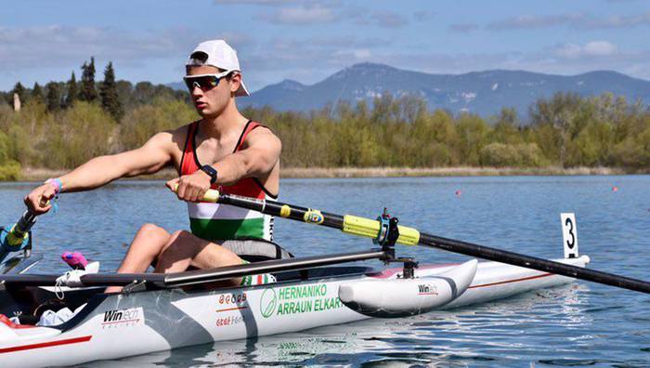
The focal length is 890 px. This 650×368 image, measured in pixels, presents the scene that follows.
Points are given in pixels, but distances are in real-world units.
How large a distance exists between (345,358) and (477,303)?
2.99 m

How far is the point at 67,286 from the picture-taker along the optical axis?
21.4ft

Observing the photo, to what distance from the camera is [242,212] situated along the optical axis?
655 centimetres

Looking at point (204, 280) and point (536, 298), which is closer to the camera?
point (204, 280)

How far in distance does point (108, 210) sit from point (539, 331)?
89.2ft

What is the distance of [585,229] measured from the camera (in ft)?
74.1

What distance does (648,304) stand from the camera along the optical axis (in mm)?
9477

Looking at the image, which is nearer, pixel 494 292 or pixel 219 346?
pixel 219 346

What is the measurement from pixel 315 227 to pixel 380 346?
1670cm

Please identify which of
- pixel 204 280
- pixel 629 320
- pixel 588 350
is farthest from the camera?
pixel 629 320

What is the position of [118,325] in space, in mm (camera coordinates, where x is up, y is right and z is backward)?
(-990, -1444, -6203)

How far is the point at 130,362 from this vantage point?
6.30m

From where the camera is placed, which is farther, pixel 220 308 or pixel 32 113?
pixel 32 113

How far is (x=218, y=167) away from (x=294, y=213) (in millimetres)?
799

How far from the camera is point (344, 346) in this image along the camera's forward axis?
724cm

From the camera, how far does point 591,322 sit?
8.55 m

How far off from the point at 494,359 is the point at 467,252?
86cm

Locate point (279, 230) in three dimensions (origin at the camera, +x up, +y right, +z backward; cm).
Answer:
(-121, -116, -2289)

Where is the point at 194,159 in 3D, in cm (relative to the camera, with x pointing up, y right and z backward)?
(18, -95, -649)

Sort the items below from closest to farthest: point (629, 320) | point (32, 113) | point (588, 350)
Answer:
point (588, 350) < point (629, 320) < point (32, 113)

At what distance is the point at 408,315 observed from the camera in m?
7.39

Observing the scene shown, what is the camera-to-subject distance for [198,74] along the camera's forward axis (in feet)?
20.6

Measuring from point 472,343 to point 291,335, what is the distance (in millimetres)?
1524
